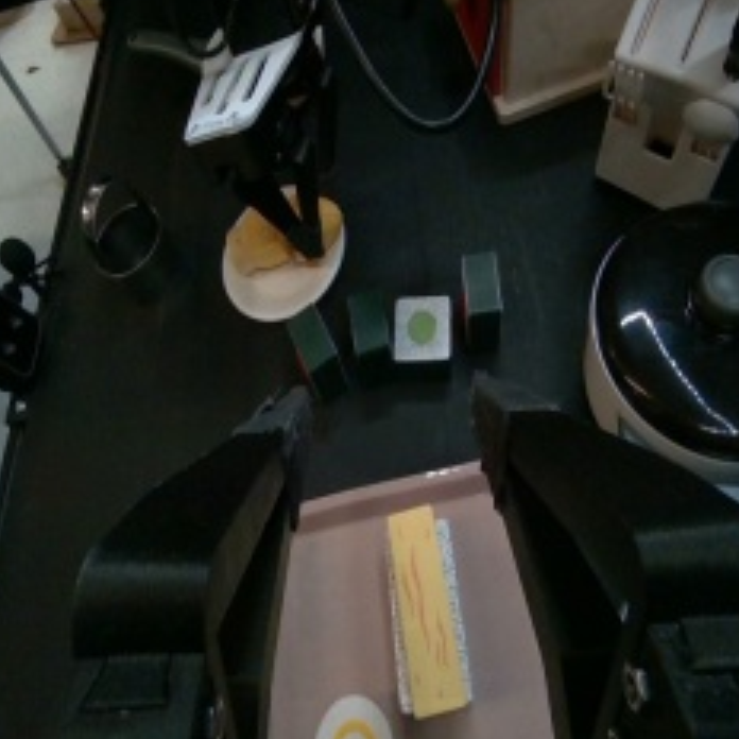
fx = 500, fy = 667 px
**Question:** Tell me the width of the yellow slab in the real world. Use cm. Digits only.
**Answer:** 3.3

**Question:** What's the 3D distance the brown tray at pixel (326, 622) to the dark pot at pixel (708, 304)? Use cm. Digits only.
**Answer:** 23.5

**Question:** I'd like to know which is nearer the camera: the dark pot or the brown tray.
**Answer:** dark pot

